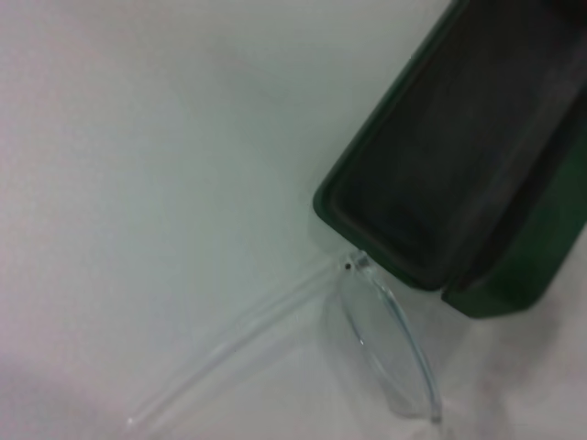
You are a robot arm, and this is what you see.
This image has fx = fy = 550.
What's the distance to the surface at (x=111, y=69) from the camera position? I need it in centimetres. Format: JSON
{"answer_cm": 25}

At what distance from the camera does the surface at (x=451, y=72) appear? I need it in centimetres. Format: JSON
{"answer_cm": 28}

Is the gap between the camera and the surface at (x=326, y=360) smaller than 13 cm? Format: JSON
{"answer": false}

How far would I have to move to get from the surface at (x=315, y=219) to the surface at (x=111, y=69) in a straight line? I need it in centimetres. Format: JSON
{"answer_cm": 11}

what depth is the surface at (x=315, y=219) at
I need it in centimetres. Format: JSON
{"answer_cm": 26}

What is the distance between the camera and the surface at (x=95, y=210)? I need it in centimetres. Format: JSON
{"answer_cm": 24}

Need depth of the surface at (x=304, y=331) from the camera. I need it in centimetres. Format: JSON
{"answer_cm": 26}

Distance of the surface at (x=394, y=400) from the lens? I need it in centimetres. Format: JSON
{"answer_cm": 27}

